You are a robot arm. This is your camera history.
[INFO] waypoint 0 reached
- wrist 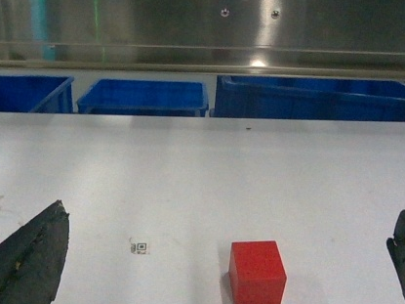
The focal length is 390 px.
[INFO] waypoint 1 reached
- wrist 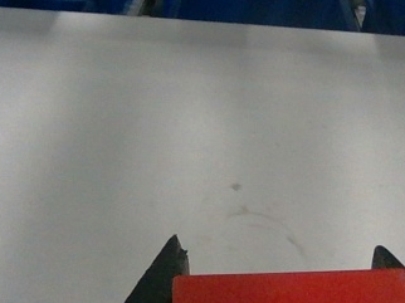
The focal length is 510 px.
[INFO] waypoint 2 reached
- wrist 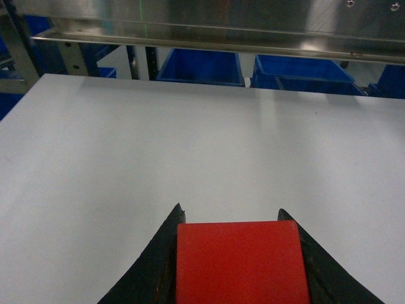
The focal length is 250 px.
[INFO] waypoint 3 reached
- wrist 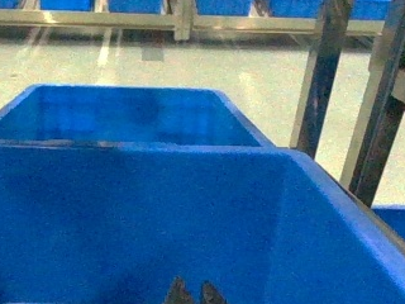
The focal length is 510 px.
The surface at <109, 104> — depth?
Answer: 86.7 centimetres
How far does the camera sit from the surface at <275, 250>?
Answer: 48.9 centimetres
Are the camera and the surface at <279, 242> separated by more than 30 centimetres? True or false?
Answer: true
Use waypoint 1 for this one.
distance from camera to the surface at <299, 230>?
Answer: 29.5 centimetres
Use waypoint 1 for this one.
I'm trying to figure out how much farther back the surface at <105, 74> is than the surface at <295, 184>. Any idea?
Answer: 6.8 centimetres
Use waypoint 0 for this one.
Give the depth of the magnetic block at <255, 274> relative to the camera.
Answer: 28.8 centimetres
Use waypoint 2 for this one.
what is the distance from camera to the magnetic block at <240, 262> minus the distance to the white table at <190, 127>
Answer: -31.5 centimetres
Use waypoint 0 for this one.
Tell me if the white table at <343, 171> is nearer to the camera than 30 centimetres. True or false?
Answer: false
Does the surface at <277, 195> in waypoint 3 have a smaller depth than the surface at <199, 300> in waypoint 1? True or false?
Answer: false
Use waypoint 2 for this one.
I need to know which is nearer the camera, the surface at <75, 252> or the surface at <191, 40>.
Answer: the surface at <75, 252>
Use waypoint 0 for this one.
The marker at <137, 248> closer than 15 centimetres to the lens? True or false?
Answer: false
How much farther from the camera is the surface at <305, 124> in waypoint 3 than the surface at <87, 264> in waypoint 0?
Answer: 57.6 centimetres
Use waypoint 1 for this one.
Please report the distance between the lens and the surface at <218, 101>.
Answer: 36.7 centimetres
